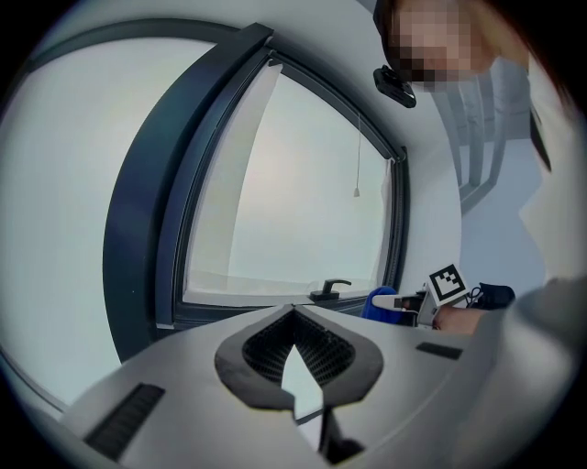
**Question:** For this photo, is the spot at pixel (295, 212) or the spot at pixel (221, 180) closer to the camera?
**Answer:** The spot at pixel (221, 180)

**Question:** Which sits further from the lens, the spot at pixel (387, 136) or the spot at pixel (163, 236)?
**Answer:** The spot at pixel (387, 136)

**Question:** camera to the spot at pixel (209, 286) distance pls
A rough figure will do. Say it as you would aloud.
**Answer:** Twenty-seven centimetres

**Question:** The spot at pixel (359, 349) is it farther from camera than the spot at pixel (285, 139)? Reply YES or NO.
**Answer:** NO

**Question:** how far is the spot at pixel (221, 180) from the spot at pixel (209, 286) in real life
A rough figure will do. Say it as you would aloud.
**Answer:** Twenty-four centimetres

